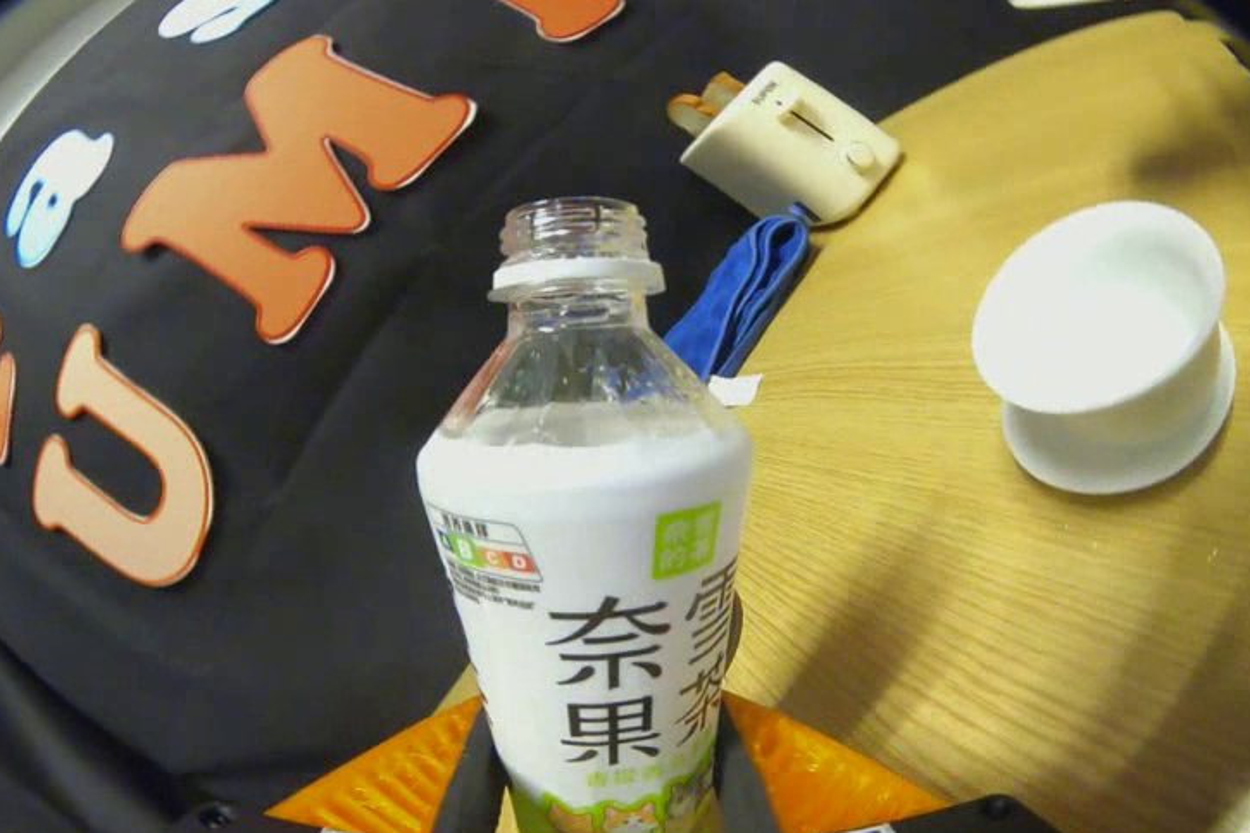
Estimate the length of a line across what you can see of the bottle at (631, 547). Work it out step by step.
Real size: about 5.0 cm
Edges: (455, 597), (744, 516)
Apparent size = sqrt((744 - 455)^2 + (597 - 516)^2) = 300 px
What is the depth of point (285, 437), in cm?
52.2
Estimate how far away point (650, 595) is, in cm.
8.0
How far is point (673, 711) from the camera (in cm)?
9.1
